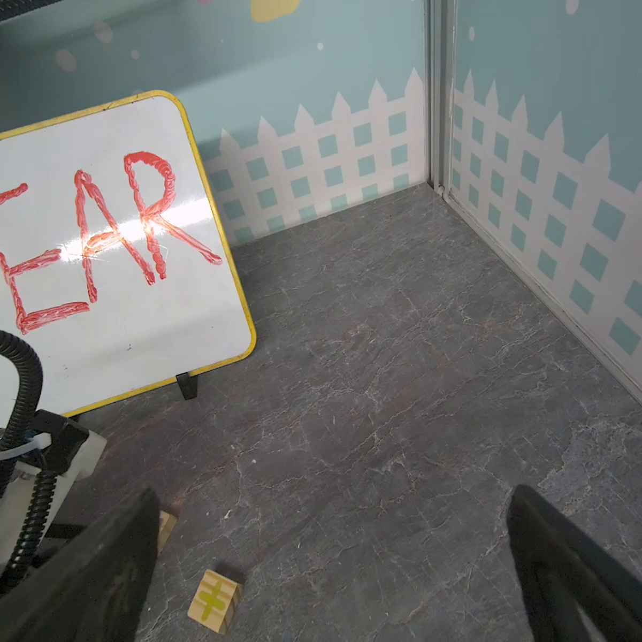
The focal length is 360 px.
1. Could you tell me how far to the left or right the plus-sign block at 219,594 is from the fingers, in centimeters? Number only. Positive means right.
-8.9
2. How far is the whiteboard at 130,311 displaced sideways from the gripper fingers, in centimeters? Number only. Use signs: + is right.
-23.2
3. Up or down, going by the wrist camera, to point the end effector at the plus-sign block at 219,594?
down
4. Question for the scene: gripper goes 21 cm ahead in its facing direction — is the plus-sign block at 219,594 still beyond it?
No.
5. Along the line the hand is pointing, how far ahead of the fingertips does the whiteboard at 130,311 lie, in centimeters? Number only.
29.7
